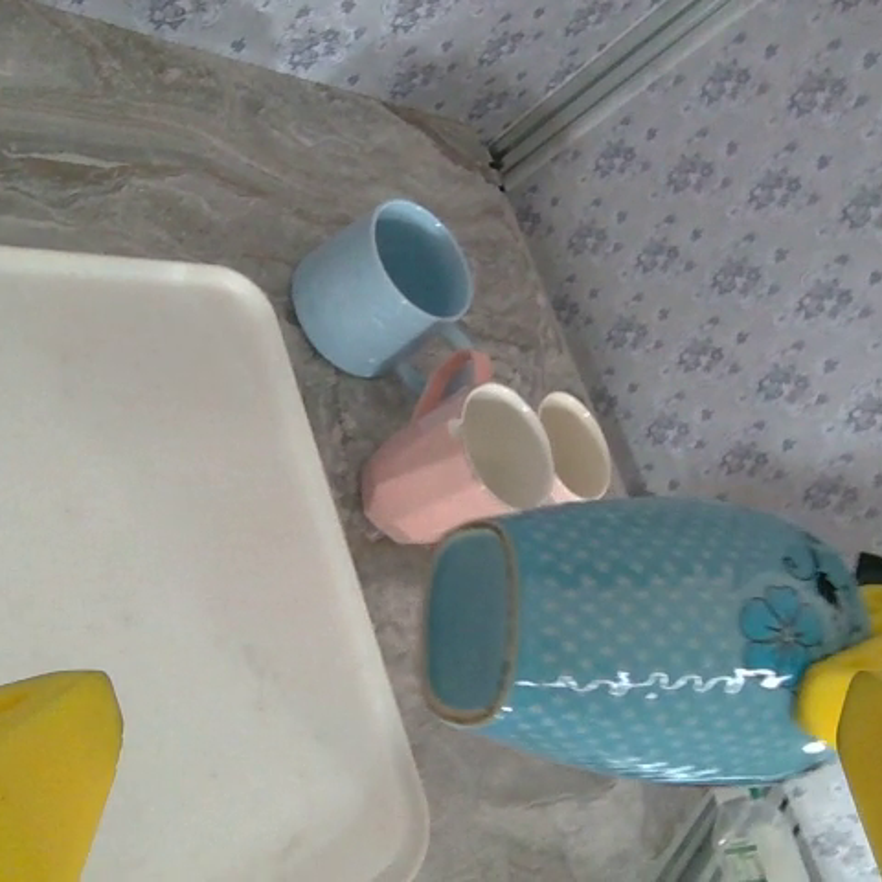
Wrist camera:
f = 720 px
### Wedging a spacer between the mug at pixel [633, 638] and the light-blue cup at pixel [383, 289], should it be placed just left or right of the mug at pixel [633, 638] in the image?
Left.

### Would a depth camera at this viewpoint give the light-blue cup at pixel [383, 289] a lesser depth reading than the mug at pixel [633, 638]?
No.

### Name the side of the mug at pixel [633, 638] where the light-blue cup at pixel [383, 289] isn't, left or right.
Right.

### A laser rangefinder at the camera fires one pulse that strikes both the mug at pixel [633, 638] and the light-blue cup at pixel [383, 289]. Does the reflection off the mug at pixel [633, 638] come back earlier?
Yes.

